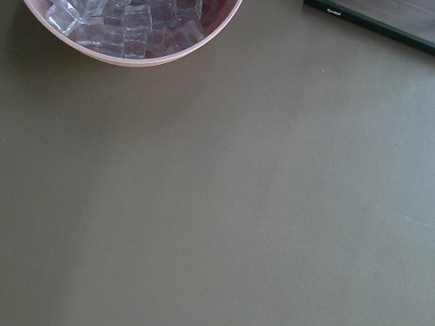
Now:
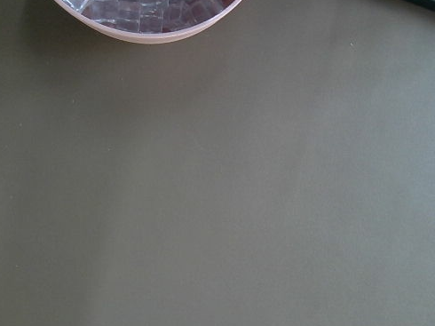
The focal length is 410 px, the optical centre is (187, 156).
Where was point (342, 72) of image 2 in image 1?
[313, 96]
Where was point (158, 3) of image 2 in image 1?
[142, 28]
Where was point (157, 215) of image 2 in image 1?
[137, 229]
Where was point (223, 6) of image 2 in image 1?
[203, 34]
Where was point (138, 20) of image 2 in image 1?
[122, 44]
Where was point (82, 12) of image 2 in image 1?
[68, 35]
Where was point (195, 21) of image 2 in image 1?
[177, 47]
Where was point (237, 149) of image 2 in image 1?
[214, 167]
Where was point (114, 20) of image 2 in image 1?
[99, 43]
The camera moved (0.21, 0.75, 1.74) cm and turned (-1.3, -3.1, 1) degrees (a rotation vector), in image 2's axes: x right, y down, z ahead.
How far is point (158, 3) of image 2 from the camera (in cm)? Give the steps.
Same point in image 1: (142, 28)
Lens distortion: small
Without the rotation = (142, 28) rotated by (1.3, 3.1, -1) degrees = (162, 19)
Parallax in y = 19 - 3 = 16 px
Pixels from centre = 19 - 156 = -137 px
Depth = (focal length * move down - pixels from centre * move ahead) / parallax = (410 * 0.75 - (-137) * 1.74) / 16 = (307.5 - (-238.38)) / 16 = 545.88 / 16 = 34.1 cm
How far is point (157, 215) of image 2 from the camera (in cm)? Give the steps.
Same point in image 1: (137, 229)
Lens distortion: small
Without the rotation = (137, 229) rotated by (1.3, 3.1, -1) degrees = (161, 220)
Parallax in y = 220 - 215 = 5 px, too small to triangulate
Depth ≈ 39.3 cm
